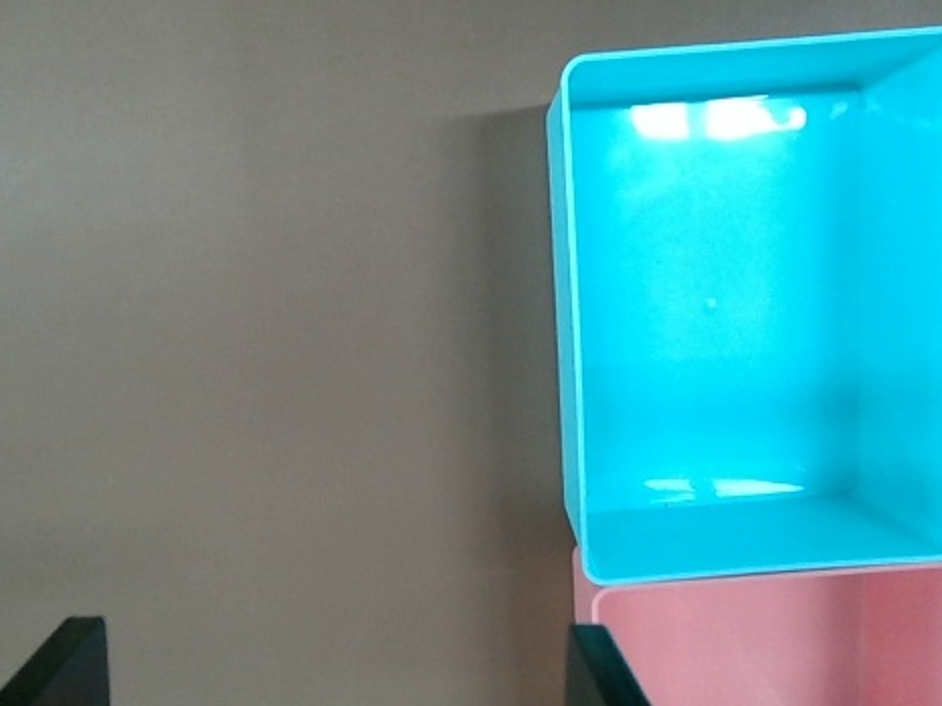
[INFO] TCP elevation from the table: 41.0 cm
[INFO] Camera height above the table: 56.3 cm
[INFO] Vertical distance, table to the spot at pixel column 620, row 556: 6.9 cm
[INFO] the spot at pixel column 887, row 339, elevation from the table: 2.7 cm
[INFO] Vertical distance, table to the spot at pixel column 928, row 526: 7.4 cm
